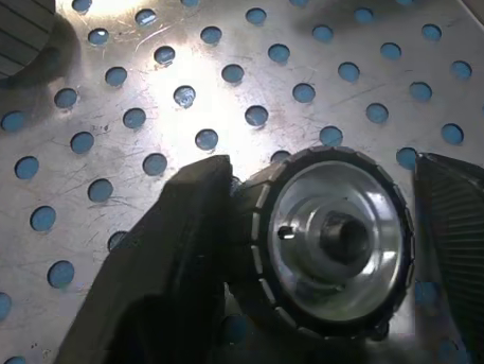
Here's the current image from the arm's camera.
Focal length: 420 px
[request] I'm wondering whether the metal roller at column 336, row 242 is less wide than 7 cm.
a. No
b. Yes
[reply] b
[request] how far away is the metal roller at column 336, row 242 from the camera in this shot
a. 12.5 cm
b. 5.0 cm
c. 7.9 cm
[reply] c
